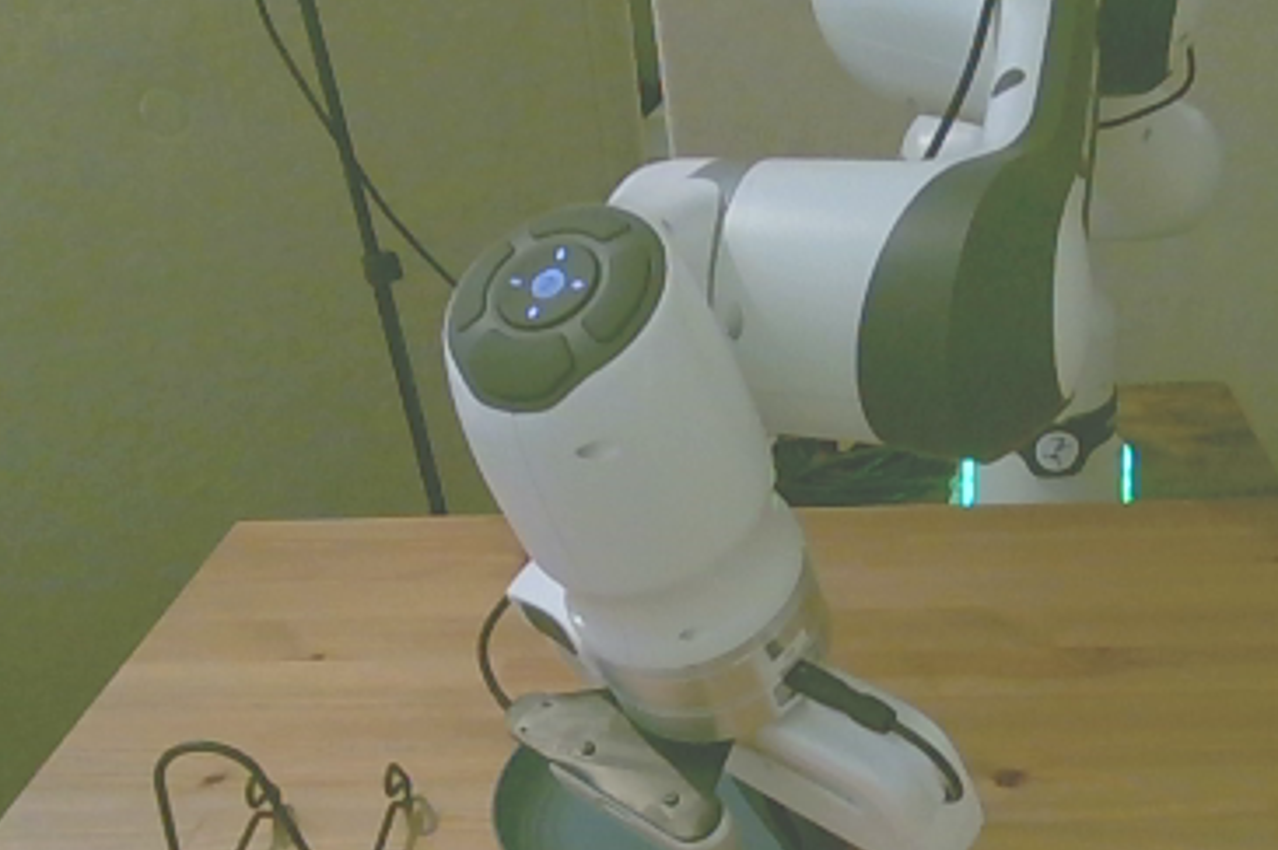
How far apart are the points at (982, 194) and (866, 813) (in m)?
0.219
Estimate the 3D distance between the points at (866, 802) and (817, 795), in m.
0.039
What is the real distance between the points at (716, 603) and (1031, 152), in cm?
17.8
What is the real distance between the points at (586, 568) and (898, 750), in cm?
12.6
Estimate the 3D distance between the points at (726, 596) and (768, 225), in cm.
12.0
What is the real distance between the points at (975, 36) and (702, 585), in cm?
26.3
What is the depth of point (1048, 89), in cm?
47.6
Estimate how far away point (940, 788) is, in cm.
47.5
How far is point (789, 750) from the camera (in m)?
0.497
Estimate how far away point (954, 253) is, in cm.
40.7
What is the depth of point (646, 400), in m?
0.379
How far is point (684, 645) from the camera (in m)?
0.449
